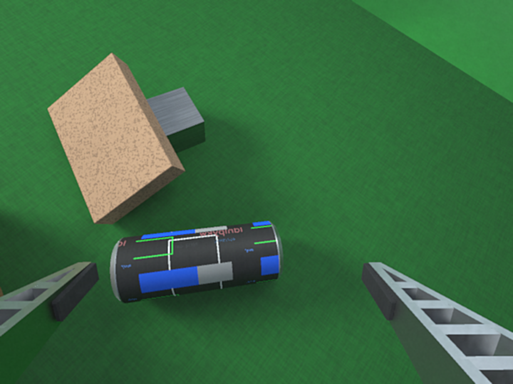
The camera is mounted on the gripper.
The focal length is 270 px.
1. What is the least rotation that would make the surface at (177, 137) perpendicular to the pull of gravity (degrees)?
90°
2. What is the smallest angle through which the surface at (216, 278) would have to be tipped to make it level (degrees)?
47°
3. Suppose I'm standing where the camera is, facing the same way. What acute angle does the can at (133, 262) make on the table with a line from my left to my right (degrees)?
9°
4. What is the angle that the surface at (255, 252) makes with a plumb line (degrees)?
80°
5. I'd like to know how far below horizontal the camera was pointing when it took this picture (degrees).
66°
